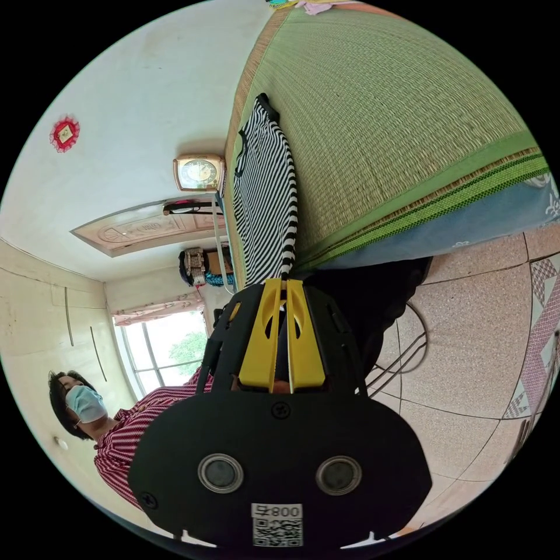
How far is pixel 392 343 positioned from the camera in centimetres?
78.7

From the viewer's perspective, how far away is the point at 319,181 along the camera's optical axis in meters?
0.228

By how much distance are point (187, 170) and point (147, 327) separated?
3.721 m

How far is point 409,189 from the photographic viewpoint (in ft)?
0.365

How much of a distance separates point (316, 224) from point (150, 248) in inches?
113.78

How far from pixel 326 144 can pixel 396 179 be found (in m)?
0.142

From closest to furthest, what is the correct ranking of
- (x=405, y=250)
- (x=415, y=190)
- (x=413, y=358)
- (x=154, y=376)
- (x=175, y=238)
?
(x=415, y=190)
(x=405, y=250)
(x=413, y=358)
(x=175, y=238)
(x=154, y=376)

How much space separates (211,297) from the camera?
3.426 meters

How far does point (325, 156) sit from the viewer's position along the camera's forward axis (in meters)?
0.204

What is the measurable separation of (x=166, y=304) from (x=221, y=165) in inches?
121.27

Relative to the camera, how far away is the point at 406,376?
2.289 ft

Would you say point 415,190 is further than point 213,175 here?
No

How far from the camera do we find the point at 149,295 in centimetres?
287.6

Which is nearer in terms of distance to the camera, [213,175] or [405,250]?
[405,250]

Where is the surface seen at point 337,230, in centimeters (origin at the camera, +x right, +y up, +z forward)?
(7.8, 7.6, 21.3)

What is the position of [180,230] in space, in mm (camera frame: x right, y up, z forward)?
(-1528, 808, 2100)

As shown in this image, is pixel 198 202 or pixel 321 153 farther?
pixel 198 202

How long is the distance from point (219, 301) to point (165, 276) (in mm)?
1353

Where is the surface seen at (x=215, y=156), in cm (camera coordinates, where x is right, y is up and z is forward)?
(-50.9, 98.1, 95.8)

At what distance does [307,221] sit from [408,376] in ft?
3.364

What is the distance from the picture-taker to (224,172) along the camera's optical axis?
3.403 feet

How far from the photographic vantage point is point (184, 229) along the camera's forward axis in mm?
2111

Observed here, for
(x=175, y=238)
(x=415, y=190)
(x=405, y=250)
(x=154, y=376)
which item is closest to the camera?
(x=415, y=190)
